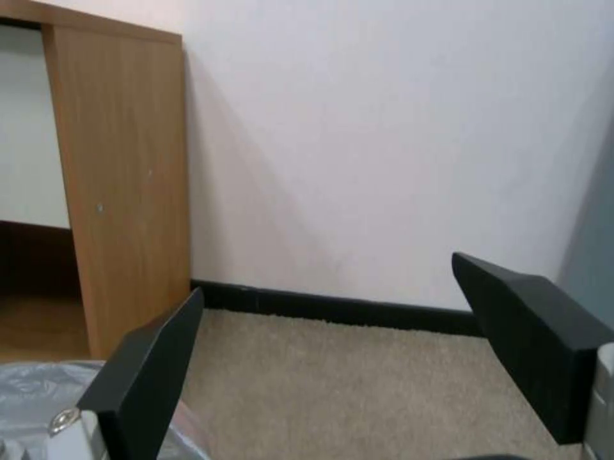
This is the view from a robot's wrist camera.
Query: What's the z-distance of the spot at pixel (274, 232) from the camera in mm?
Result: 680 mm
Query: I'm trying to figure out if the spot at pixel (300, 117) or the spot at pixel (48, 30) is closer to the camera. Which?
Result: The spot at pixel (48, 30)
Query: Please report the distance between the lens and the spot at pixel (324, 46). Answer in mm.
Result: 574 mm
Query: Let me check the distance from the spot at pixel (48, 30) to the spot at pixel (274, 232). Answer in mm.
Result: 455 mm
